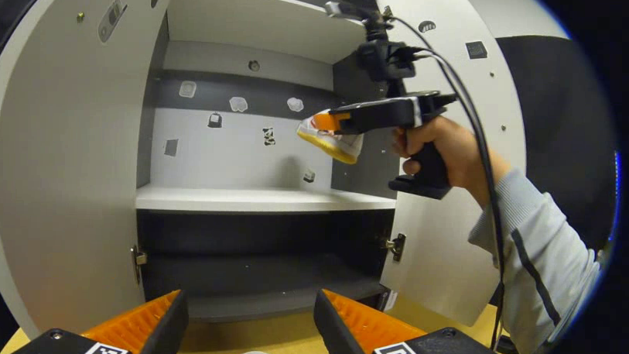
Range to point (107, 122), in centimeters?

Around 14.6 cm

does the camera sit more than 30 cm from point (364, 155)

Yes

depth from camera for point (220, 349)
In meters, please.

Around 0.304 m

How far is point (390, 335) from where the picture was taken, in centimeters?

Around 8.9 cm

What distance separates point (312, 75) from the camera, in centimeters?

Around 64.6 cm

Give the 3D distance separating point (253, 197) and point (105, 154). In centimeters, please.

Around 23.5 cm

